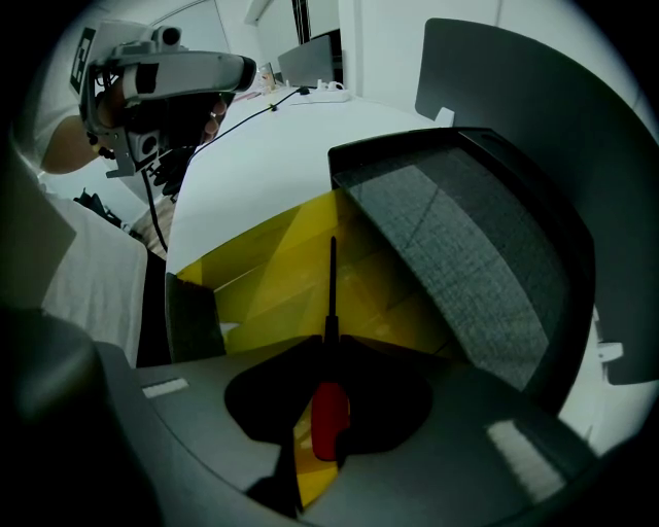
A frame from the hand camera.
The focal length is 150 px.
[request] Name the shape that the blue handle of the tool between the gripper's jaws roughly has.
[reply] The handle is red, not blue; it's roughly oblong.
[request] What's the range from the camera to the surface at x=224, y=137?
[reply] Close to 13.4 inches.
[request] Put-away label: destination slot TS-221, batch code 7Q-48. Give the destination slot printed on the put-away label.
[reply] The destination slot is TS-221.
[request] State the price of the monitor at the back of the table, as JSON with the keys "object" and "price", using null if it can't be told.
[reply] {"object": "monitor", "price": null}
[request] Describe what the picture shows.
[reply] A wide-angle view from a gripper shows a red-handled tool with a thin dark shaft in front of a yellow surface and a black-rimmed grey bin, with a white table, a monitor and a person holding a device behind.
